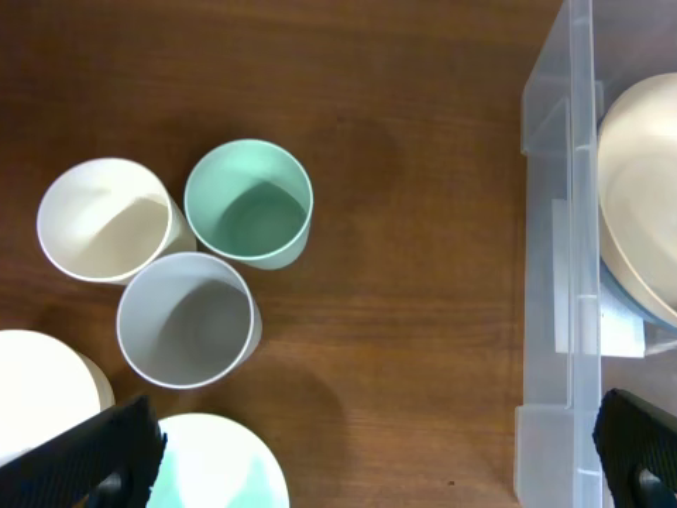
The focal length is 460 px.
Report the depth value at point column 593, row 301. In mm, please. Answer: 210 millimeters.
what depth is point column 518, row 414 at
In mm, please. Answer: 324 millimeters.
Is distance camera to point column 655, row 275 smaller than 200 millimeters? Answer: No.
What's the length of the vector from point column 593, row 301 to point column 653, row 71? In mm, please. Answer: 262 millimeters.
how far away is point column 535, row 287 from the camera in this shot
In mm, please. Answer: 345 millimeters.
